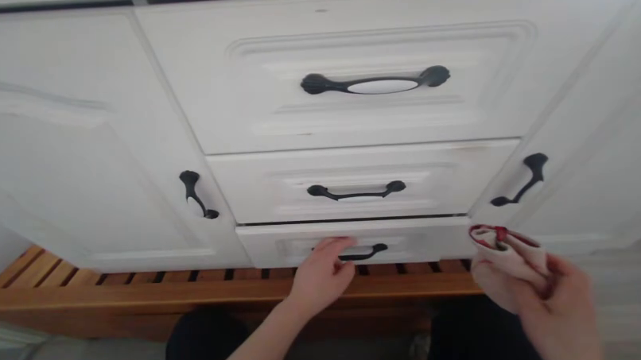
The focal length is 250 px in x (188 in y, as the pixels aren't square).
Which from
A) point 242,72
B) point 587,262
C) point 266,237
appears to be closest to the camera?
point 242,72

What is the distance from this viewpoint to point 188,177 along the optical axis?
32.1 cm

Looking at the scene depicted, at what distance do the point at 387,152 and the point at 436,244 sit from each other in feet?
1.063

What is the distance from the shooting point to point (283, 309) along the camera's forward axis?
1.247 ft

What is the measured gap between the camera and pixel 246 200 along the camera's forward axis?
1.287 feet

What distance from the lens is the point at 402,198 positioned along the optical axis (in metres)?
0.413

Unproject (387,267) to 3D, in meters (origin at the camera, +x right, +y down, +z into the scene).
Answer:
(0.159, 0.273, 0.689)

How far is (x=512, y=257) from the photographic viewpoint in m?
0.337

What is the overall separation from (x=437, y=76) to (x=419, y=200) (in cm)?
26.8

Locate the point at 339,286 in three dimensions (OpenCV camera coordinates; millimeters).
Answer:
(24, 195, 398)

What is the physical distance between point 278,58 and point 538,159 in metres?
0.374

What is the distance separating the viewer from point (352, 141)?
0.298 meters

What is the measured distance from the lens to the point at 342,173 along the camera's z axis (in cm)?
34.8

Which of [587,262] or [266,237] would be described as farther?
[587,262]

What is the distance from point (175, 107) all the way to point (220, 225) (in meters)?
0.305

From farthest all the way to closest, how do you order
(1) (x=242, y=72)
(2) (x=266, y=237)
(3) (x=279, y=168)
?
(2) (x=266, y=237) → (3) (x=279, y=168) → (1) (x=242, y=72)

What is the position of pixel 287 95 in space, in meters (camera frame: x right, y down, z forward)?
(-0.032, -0.111, 0.225)

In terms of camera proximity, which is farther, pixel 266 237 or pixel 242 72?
pixel 266 237

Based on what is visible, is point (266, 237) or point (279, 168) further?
point (266, 237)

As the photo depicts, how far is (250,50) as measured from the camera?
0.185m

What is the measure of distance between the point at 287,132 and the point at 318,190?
137 millimetres

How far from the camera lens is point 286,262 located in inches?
22.26

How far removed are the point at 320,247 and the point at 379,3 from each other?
41.7 cm
